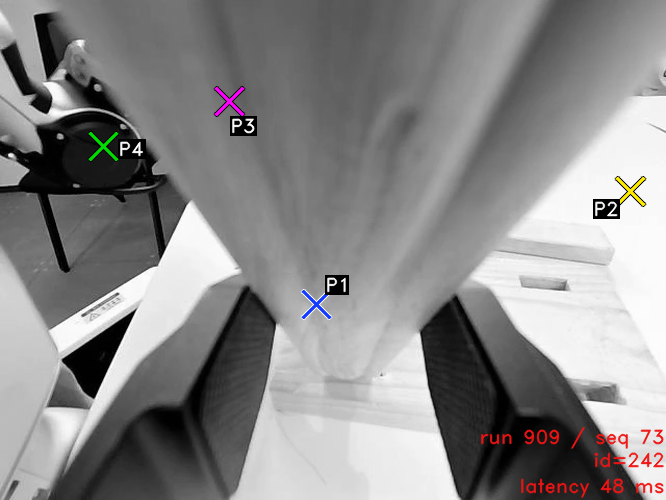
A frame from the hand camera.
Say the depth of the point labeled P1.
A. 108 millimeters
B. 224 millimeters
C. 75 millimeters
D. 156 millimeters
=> C
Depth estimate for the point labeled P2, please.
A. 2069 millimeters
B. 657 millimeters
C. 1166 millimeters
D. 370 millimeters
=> D
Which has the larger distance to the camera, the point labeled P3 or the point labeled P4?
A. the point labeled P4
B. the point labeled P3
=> A
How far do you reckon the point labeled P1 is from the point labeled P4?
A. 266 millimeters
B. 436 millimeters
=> A
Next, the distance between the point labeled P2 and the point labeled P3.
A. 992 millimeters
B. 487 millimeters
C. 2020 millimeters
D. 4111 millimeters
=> B
